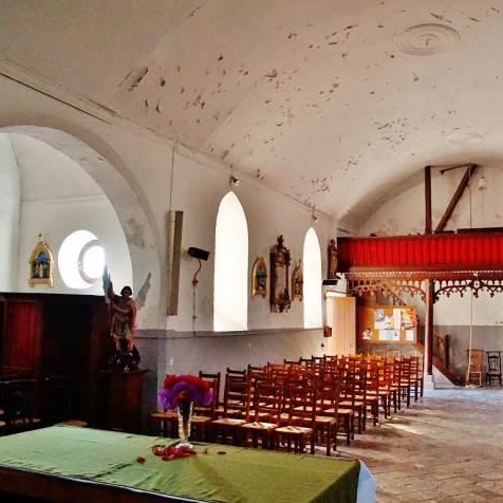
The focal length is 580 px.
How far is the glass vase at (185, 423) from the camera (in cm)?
399.8
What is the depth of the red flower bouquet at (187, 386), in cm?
393.9
